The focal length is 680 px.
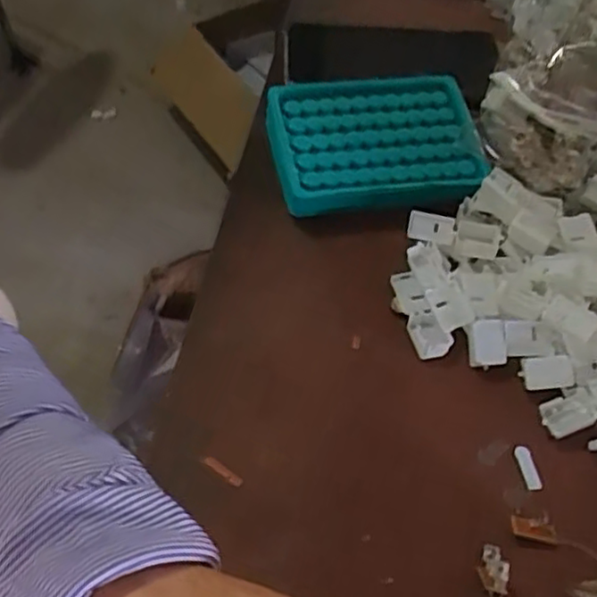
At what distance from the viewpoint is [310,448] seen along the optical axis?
34.3 cm

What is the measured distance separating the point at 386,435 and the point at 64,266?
116.4cm

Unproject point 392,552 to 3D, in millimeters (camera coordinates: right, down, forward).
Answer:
(45, 121, 315)

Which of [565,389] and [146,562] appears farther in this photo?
[565,389]

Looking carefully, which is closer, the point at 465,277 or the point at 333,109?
the point at 465,277

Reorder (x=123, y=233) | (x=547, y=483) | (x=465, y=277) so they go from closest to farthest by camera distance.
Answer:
(x=547, y=483)
(x=465, y=277)
(x=123, y=233)

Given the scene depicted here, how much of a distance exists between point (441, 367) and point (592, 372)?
0.263 ft

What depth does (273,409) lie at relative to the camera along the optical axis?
35.6cm

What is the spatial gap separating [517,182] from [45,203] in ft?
4.228

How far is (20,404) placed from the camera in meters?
0.287

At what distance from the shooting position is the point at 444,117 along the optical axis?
466 mm

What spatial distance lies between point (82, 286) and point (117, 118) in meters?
0.518

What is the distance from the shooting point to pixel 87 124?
1.736 meters

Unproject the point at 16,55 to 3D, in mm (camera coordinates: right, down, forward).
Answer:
(-694, -596, 1719)

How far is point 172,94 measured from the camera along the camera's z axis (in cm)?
160.9

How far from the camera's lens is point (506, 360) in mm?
373

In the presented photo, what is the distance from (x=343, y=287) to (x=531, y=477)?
0.493 feet

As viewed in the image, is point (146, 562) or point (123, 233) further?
point (123, 233)

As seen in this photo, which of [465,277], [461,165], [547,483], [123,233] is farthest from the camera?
[123,233]

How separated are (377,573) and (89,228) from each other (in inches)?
49.60

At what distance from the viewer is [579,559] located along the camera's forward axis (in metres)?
0.314

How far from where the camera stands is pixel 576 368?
363 mm

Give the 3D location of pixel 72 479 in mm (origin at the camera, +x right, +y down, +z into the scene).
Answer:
(-80, 65, 240)
